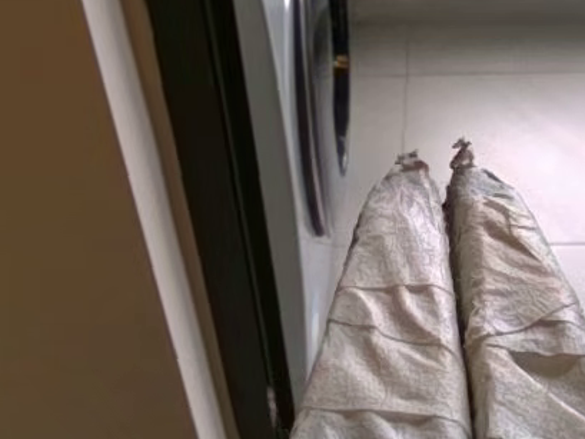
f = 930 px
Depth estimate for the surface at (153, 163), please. approximately 0.66 m
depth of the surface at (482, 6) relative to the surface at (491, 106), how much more approximately 0.34 m
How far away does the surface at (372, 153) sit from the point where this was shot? approximately 2.08 m
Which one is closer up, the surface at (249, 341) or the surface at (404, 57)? the surface at (249, 341)
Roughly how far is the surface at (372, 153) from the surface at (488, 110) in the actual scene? approximately 0.31 m
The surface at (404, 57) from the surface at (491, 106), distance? approximately 0.29 m
